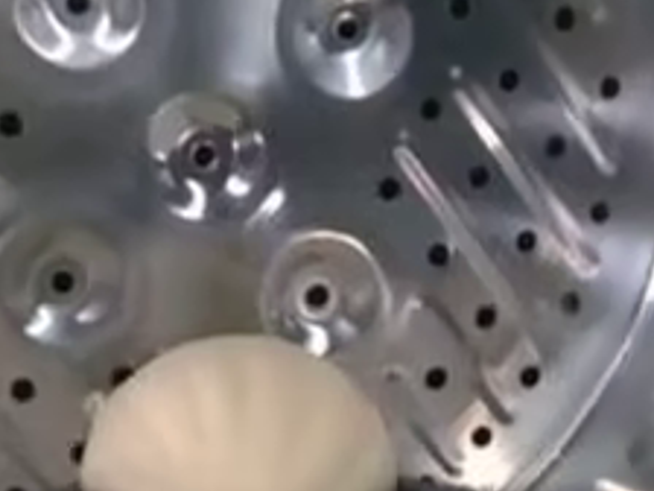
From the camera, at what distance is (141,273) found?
263 millimetres

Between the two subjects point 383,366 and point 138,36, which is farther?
point 383,366

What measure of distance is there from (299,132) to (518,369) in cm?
9.8

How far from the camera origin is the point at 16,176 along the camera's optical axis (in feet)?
0.818

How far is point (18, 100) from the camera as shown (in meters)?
0.246

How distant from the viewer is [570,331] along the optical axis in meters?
0.297

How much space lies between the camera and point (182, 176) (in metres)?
0.261

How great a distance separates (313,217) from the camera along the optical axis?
0.891 ft

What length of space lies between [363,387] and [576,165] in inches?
3.51

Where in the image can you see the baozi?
(240,472)

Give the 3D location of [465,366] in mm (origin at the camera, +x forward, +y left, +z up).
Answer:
(291, -40, -36)

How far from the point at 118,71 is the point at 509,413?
0.501 ft

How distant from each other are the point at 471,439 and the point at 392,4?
129 millimetres

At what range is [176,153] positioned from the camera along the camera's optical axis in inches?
10.19

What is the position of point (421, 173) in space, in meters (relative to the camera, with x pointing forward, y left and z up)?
(0.278, -0.026, 0.020)

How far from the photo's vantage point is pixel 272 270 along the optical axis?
27.1 cm
